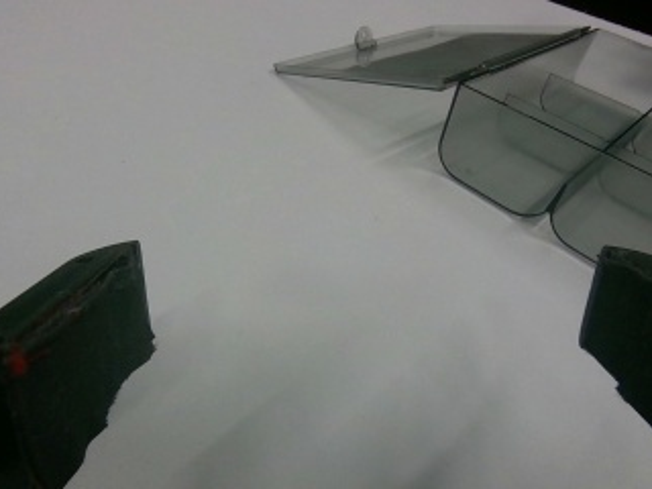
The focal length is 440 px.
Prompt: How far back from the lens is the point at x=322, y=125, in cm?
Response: Maybe 24.2 cm.

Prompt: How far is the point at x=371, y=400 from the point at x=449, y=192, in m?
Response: I'd say 0.117 m.

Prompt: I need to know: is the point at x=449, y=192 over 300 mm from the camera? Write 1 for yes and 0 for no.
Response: 0

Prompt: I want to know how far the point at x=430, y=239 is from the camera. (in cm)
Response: I'd estimate 18.6 cm.

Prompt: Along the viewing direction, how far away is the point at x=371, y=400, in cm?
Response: 13.1 cm, roughly.

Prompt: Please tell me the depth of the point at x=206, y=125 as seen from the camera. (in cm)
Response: Looks like 22.7 cm.

